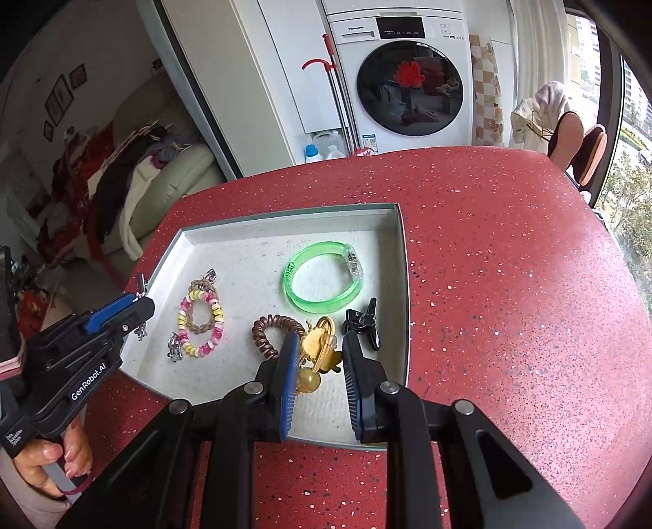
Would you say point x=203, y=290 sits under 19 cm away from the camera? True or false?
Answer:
false
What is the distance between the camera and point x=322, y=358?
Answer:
approx. 12.1 cm
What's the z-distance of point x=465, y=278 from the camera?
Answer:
approx. 20.3 cm
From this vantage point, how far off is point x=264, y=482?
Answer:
approx. 14.3 cm
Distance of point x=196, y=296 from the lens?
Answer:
approx. 24.5 cm
